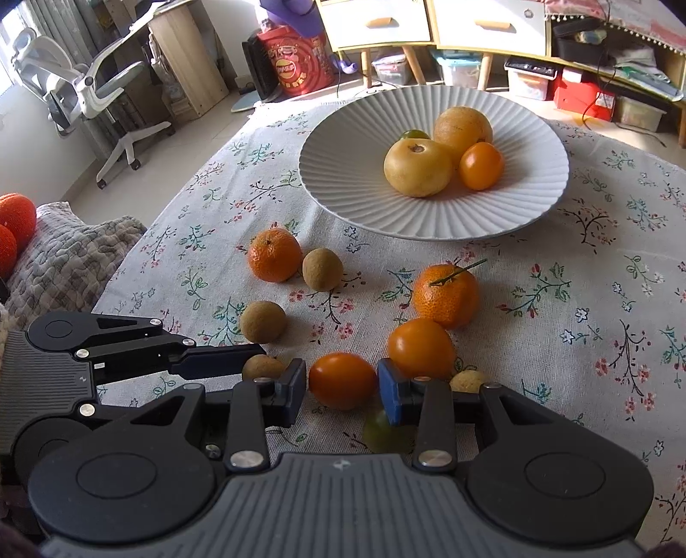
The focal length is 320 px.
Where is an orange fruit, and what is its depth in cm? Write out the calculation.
Pixel: (275, 254)
Endpoints: (250, 268), (297, 242)
Span in pixels = sqrt((297 - 250)**2 + (268 - 242)**2) = 54 px
Actual span ~ 3.6 cm
Depth = focal length * actual span / span in pixels = 320 * 3.6 / 54 = 21.3 cm
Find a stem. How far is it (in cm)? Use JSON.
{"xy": [439, 281], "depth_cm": 15.7}
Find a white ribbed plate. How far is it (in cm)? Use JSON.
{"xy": [344, 152], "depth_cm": 24.7}
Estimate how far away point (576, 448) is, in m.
0.048
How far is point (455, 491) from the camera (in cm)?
4.5
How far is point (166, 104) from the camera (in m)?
1.404
